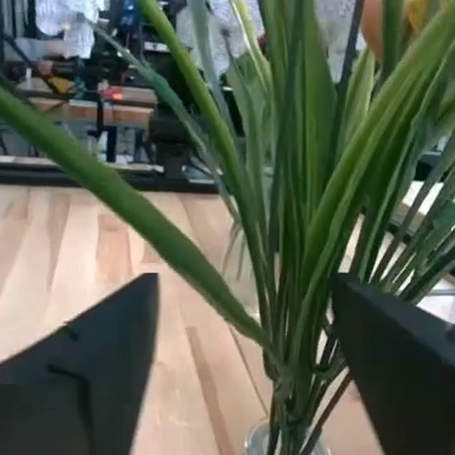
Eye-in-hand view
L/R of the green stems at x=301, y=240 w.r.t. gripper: right
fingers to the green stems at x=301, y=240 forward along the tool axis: 0.016 meters
